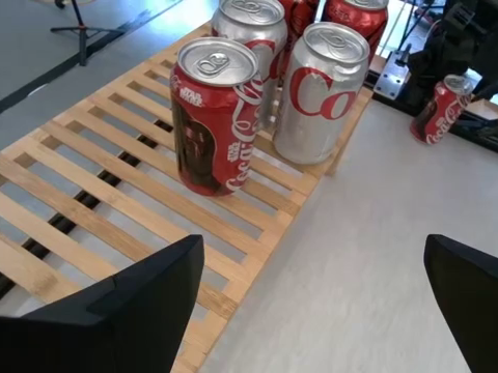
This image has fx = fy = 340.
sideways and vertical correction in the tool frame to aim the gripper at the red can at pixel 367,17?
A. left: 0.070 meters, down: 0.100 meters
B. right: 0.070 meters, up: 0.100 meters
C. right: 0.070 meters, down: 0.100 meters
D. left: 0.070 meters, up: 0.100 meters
B
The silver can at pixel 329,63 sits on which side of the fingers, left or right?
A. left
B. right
B
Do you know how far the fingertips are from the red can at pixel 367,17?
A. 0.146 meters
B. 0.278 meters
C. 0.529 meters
B
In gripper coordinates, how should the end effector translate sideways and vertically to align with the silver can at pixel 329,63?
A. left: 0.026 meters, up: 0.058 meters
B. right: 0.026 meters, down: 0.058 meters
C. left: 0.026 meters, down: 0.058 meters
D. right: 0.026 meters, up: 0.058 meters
D
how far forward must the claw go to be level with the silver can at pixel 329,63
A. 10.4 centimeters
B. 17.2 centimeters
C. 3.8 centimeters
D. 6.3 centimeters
B
